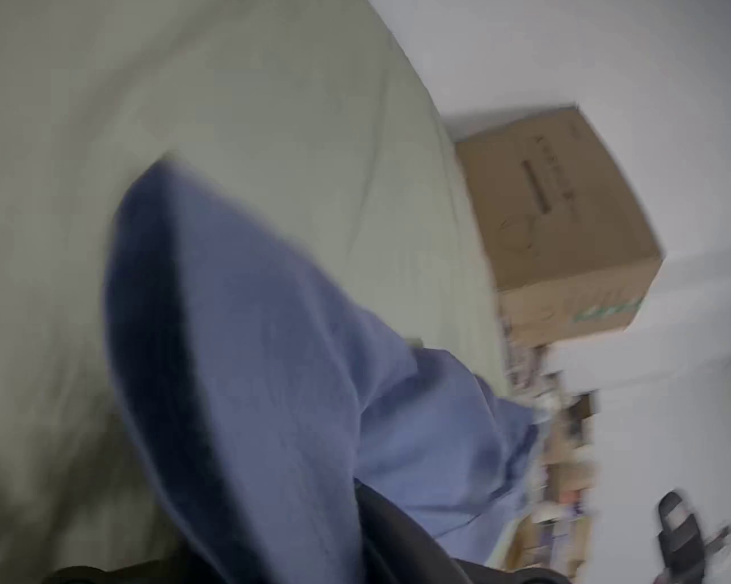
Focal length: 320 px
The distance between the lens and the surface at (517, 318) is 91.5cm.
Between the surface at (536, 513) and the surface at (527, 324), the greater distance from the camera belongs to the surface at (536, 513).
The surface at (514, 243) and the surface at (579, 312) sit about 30.7cm from each other.
